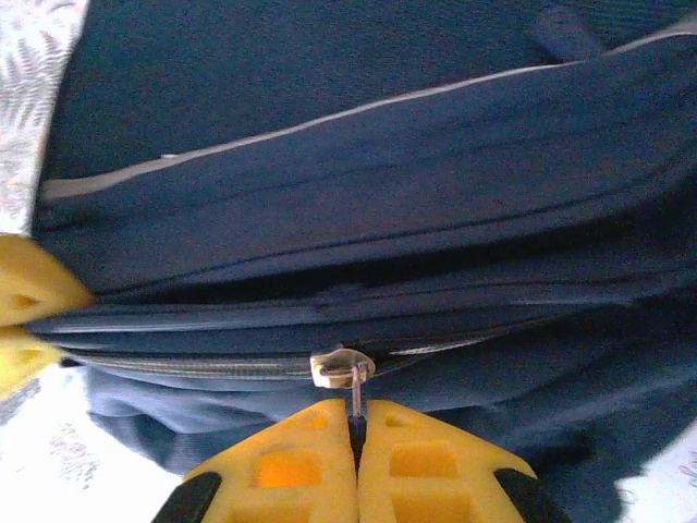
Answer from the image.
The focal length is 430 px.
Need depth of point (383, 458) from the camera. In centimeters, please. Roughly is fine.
Approximately 7 cm.
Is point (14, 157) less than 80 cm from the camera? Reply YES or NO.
YES.
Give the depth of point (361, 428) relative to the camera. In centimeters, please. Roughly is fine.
The depth is 8 cm.
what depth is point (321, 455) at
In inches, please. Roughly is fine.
Close to 3 in.
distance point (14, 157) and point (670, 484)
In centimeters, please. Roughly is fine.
roughly 53 cm
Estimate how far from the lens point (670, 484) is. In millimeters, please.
It's about 185 mm away.
